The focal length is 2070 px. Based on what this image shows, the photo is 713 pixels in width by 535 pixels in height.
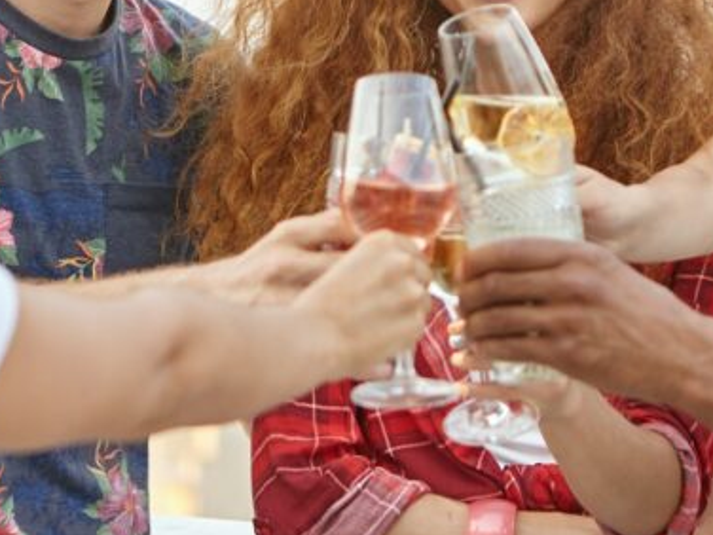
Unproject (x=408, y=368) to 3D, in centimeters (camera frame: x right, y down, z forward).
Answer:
(7, 13, 264)

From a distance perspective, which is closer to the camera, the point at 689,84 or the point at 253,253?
the point at 253,253

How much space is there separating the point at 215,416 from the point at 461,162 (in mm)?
616

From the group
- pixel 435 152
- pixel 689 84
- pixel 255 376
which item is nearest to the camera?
pixel 255 376

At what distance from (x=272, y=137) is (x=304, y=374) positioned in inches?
63.7

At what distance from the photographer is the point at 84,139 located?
3749mm

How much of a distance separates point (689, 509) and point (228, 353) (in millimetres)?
1447

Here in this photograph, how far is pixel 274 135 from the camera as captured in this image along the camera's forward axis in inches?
149

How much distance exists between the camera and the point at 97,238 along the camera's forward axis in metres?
3.76

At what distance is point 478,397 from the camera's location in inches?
112

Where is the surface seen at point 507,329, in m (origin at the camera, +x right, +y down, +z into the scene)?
(0.18, 0.08, 2.54)

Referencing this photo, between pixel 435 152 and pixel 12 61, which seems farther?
pixel 12 61

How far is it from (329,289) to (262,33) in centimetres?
178

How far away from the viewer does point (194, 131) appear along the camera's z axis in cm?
395

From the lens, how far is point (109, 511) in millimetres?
3826

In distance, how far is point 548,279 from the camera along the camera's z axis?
2.52m

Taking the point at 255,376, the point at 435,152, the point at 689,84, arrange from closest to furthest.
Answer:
the point at 255,376 < the point at 435,152 < the point at 689,84

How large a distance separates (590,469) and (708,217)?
0.48 metres

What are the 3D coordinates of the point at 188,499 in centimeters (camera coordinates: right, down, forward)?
(-127, 177, 1610)

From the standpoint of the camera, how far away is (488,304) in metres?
2.54

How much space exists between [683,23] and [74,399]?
2042 mm

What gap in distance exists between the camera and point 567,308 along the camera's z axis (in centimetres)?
253

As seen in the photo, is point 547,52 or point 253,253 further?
point 547,52
